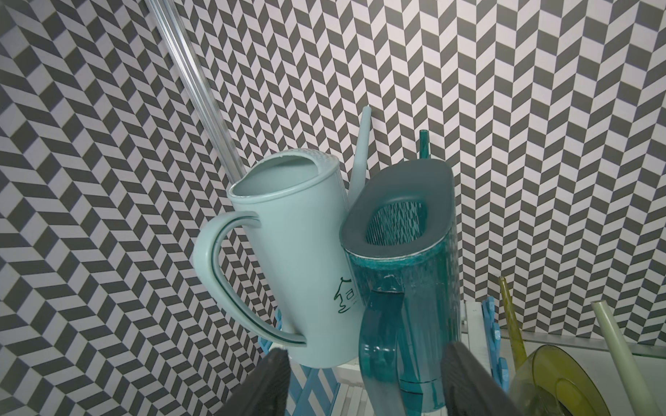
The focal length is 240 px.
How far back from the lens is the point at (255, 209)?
Measured from the camera, the point at (255, 209) is 21.3 centimeters away.
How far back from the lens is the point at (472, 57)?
The range from the camera to the point at (472, 57) is 35.1 centimeters.
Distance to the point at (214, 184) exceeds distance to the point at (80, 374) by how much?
How much farther the point at (214, 184) is than the point at (80, 374) from the camera: 21.5 centimeters.
